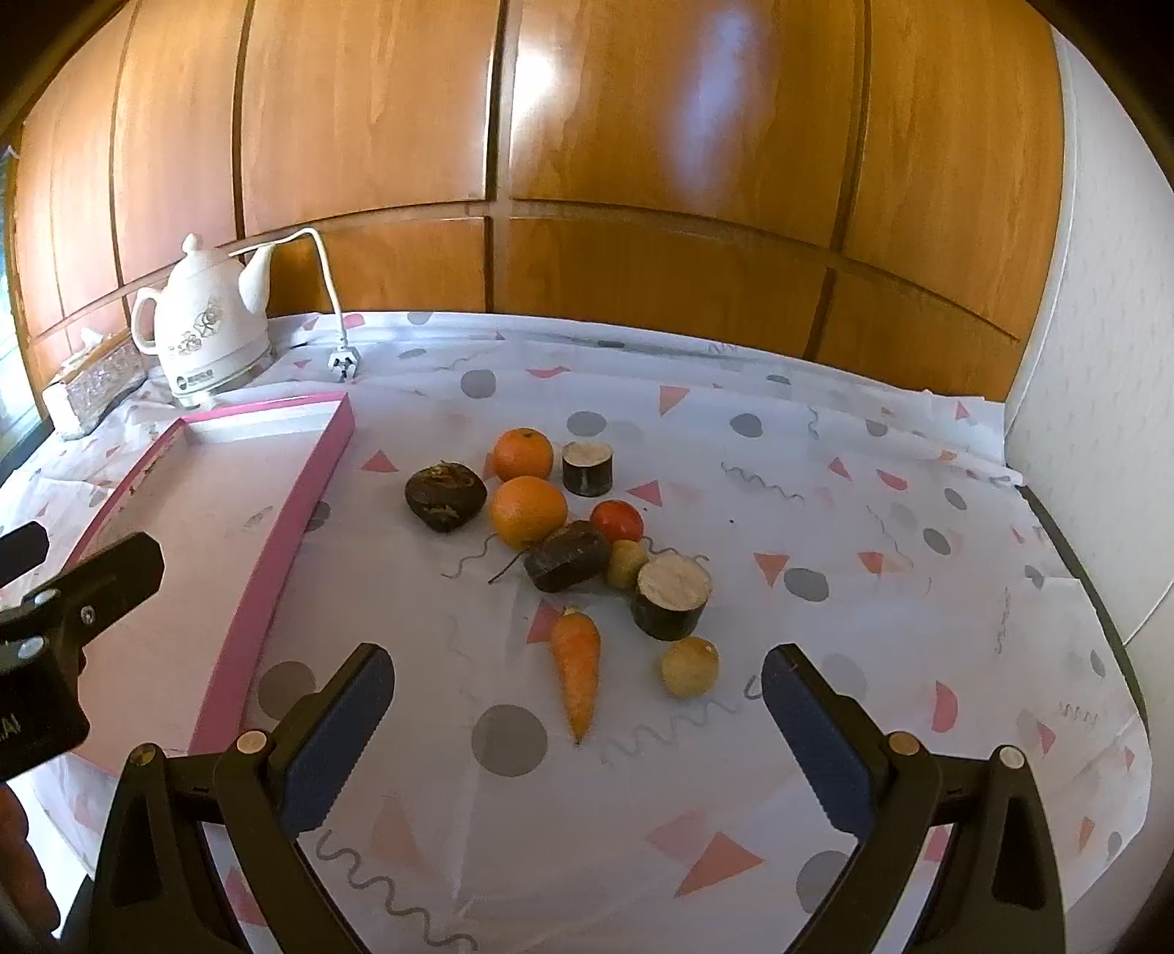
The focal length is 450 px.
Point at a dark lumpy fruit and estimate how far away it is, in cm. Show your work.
Pixel: (445, 494)
Endpoints: (415, 515), (477, 474)
Span in the image = √((477 - 415)² + (515 - 474)²) = 74 px
Real span ≈ 4.4 cm
Distance from the camera = focal length · real span / span in the image = 450 · 4.4 / 74 = 26.8 cm
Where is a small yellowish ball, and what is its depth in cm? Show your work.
Pixel: (624, 564)
Endpoints: (622, 588), (632, 541)
Span in the image = √((632 - 622)² + (588 - 541)²) = 48 px
Real span ≈ 2.4 cm
Distance from the camera = focal length · real span / span in the image = 450 · 2.4 / 48 = 22.5 cm
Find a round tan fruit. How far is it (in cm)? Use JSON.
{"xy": [687, 665], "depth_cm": 17.7}
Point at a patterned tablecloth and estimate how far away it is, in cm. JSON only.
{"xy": [844, 514], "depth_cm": 29.6}
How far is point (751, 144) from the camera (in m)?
0.327
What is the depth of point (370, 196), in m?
0.392
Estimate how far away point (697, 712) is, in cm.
17.8
